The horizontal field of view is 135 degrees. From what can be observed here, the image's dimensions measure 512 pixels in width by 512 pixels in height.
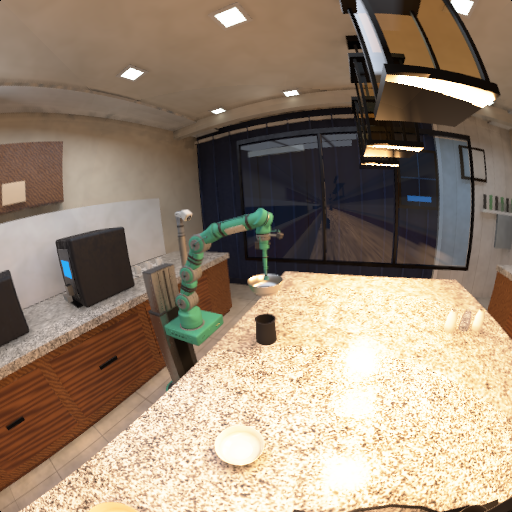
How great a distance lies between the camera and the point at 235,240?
4266 millimetres

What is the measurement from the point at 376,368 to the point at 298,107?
10.255ft

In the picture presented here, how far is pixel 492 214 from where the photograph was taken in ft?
6.809

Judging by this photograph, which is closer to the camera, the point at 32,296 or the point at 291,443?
the point at 291,443

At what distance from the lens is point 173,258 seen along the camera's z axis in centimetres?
305.3

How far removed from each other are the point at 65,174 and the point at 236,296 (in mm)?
3329

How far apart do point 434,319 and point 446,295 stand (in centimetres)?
45.5

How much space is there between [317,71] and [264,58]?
26.44 inches

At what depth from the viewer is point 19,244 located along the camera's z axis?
1296mm

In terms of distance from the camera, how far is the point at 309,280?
1877 mm

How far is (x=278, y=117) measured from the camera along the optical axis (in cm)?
328.2

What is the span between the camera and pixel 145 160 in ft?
9.766

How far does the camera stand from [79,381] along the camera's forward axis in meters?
1.103

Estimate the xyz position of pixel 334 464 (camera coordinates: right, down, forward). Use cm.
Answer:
(23.0, 61.0, 39.7)

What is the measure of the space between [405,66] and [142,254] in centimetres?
341.8

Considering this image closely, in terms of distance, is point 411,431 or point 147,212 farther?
point 147,212

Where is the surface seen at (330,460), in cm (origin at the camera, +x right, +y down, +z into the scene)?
(22.1, 60.6, 41.4)

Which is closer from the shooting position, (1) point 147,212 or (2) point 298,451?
(2) point 298,451

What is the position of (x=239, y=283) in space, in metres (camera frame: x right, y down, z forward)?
(-0.336, 0.561, 4.404)

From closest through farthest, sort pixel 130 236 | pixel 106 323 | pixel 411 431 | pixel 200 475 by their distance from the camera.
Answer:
pixel 200 475
pixel 411 431
pixel 106 323
pixel 130 236

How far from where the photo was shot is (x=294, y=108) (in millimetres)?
2566

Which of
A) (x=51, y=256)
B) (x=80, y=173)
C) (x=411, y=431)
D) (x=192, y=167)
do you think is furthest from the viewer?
(x=192, y=167)

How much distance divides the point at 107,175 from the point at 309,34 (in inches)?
116.08
